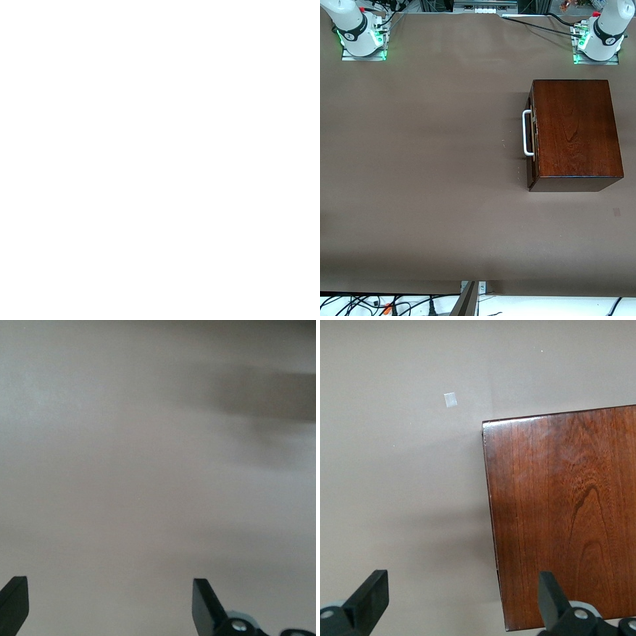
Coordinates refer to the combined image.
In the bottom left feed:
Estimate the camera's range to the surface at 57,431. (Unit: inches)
22.4 in

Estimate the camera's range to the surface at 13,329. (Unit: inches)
21.3 in

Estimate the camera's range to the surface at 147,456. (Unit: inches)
23.1 in

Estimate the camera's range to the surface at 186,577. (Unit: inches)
24.5 in

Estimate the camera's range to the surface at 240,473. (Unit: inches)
23.8 in

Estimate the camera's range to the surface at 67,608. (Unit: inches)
24.2 in

